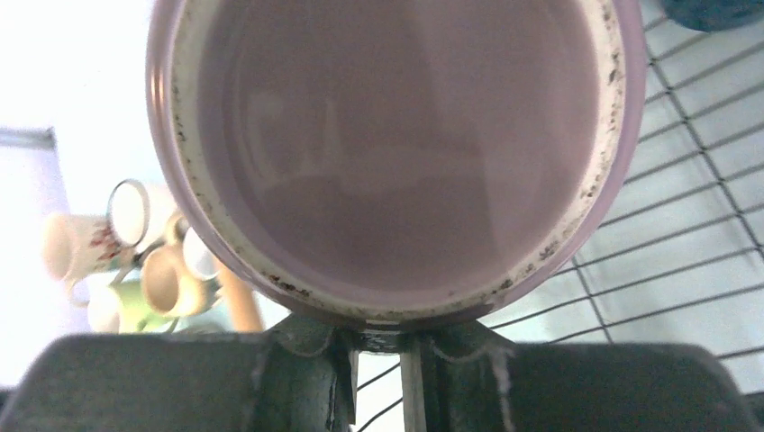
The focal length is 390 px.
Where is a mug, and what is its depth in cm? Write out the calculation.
Location: (83, 251)
Endpoints: (52, 213), (100, 272)
Span in the image = sqrt((100 - 52)^2 + (272 - 213)^2) = 76 px
True span: about 9.7 cm
Distance = focal length * true span / span in the image = 390 * 9.7 / 76 = 49.8 cm
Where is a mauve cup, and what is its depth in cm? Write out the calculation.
Location: (396, 135)
Endpoints: (162, 165), (627, 165)
Span in the image = 627 - 162 = 465 px
True span: about 10.1 cm
Distance = focal length * true span / span in the image = 390 * 10.1 / 465 = 8.5 cm
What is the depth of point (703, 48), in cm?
29.0
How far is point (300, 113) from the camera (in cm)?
8.7
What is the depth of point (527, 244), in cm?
9.1
